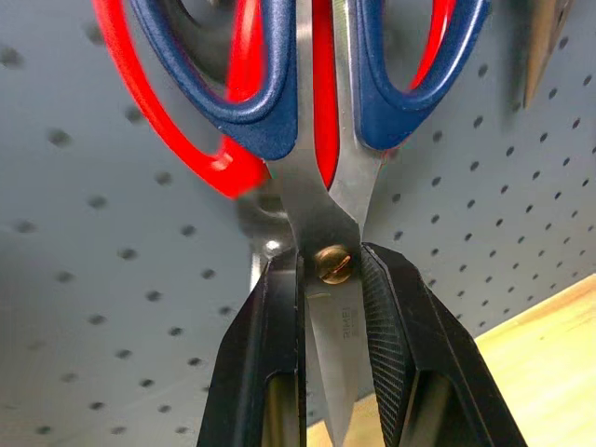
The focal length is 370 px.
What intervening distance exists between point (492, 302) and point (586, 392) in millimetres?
79

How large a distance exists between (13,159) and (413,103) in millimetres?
122

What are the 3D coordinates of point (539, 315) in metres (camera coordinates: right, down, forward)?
(0.196, 0.073, 0.292)

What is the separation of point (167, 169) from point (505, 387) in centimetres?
26.4

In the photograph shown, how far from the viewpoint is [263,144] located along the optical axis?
7.8 centimetres

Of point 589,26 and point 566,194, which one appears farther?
point 566,194

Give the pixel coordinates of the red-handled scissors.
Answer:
(184, 142)

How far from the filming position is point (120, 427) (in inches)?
7.66

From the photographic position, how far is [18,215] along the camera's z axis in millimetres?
124

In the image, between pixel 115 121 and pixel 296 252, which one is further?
pixel 115 121

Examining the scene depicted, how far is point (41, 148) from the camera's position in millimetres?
117

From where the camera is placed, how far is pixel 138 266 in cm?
15.1

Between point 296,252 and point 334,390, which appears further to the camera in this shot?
point 334,390

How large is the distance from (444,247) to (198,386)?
16.1 centimetres

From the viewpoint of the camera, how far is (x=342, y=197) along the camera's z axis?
0.09 meters

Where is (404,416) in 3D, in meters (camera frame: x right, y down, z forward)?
(0.019, 0.035, 0.066)

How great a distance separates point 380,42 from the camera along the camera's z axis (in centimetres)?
7.6

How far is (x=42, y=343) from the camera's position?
0.495ft
